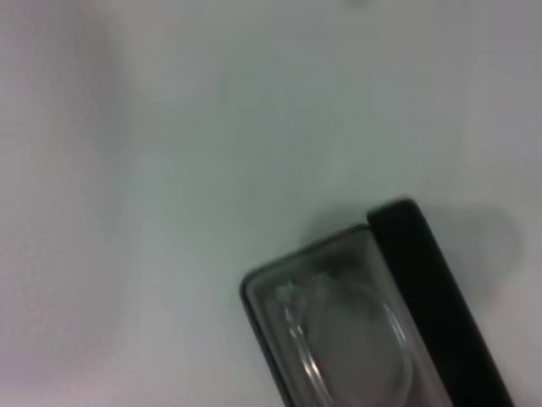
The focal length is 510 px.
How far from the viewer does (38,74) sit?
23.0cm

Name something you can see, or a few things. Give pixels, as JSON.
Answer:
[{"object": "clear glasses", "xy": [339, 339]}]

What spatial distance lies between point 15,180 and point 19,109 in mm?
31

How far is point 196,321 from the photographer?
0.228 m

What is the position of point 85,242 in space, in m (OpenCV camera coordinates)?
(-0.083, 0.016, 0.225)

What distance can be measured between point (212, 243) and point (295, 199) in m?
0.046

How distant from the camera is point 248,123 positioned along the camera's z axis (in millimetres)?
250

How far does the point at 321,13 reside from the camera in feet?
0.883

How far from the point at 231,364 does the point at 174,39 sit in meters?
0.154

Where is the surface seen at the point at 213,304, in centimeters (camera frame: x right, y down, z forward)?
(-2.8, 4.5, 23.1)

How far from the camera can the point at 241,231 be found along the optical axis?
0.240 meters

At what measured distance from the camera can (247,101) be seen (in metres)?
0.252

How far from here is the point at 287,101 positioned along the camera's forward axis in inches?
10.09

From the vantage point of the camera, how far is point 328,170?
25.5 cm

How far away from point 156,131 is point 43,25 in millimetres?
68
